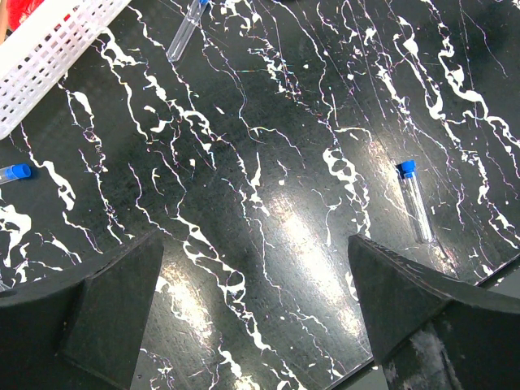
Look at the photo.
Centering the tool tip on the blue cap @ (20, 171) calls for a sideways translation of 22 cm left.
The gap between the jaw tips and the white basket @ (47, 44) is about 22 cm.
The remaining forward travel before the fingers are even with the blue cap @ (20, 171) is 12 cm.
